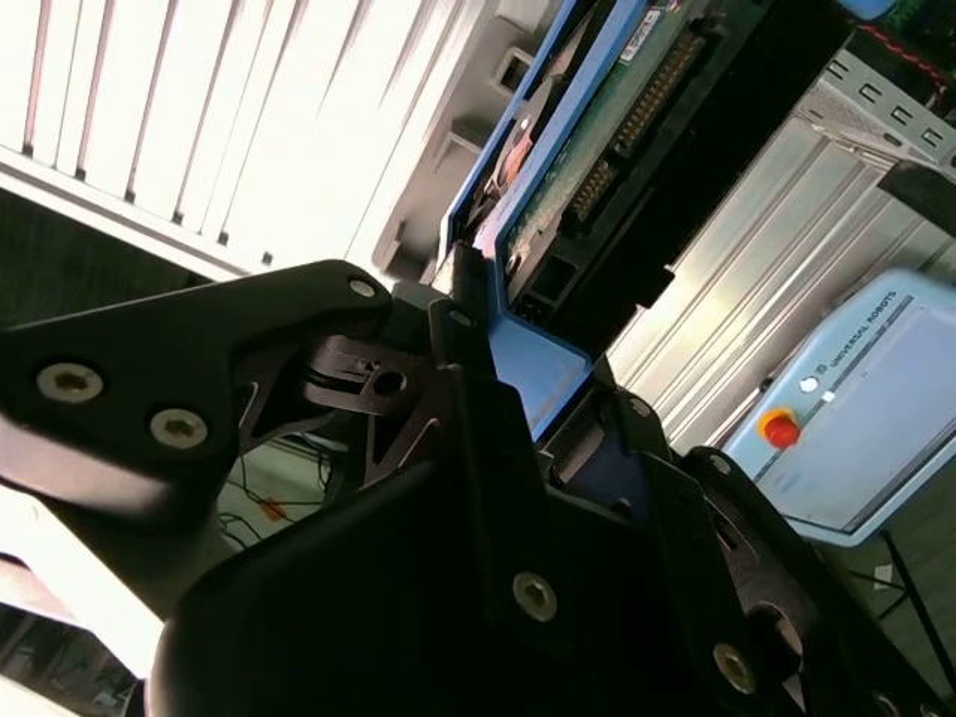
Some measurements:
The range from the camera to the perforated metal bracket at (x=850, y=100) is 11.4 inches.
